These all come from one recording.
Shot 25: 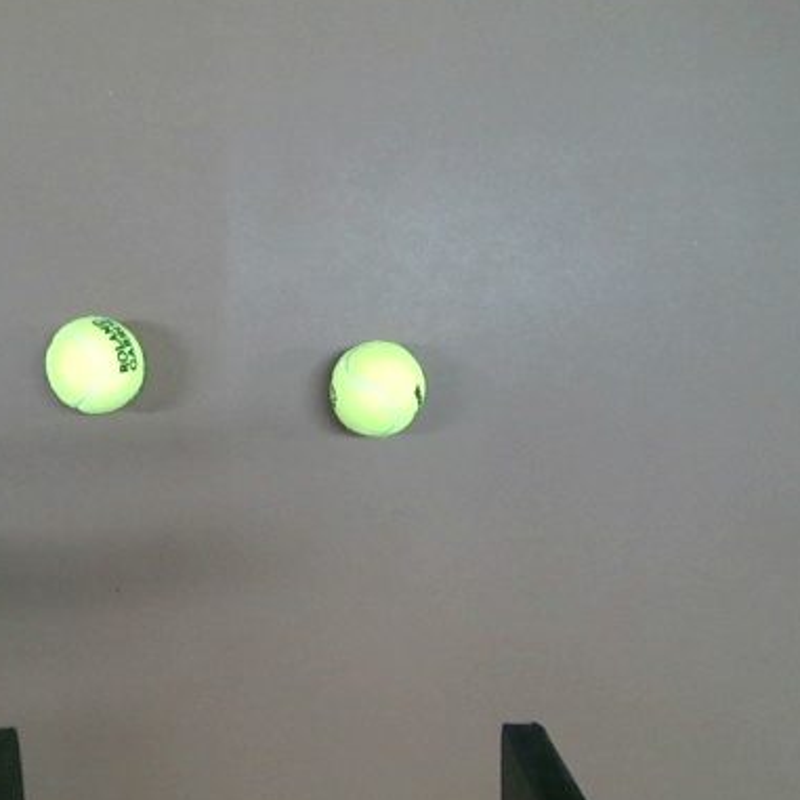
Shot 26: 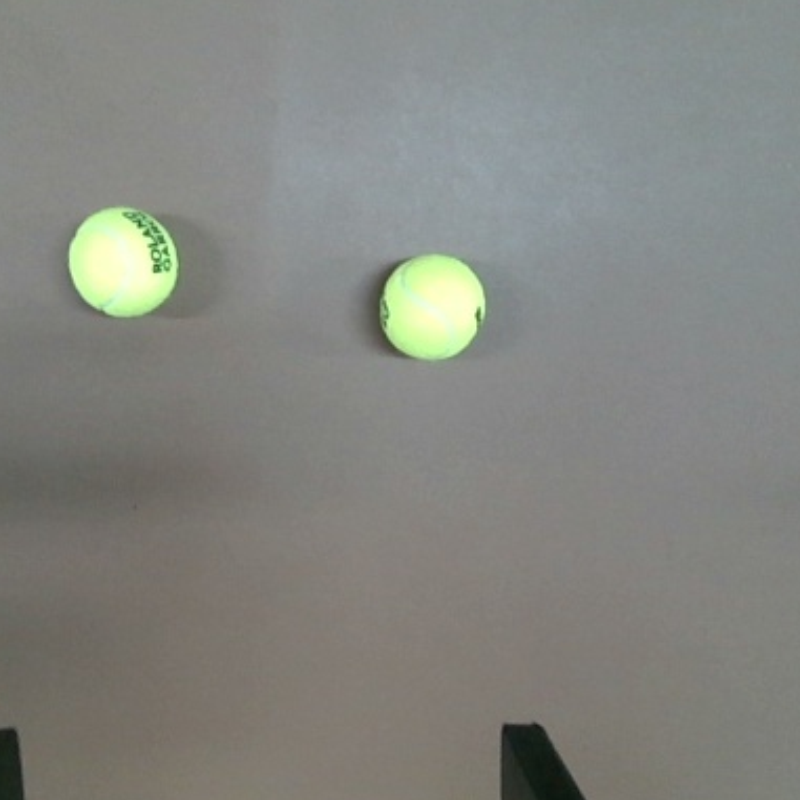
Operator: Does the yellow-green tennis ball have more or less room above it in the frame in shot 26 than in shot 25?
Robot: less
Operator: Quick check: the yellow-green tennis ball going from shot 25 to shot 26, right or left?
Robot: left
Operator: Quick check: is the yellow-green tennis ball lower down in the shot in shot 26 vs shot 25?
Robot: no
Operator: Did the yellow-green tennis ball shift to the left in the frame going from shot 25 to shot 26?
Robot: yes
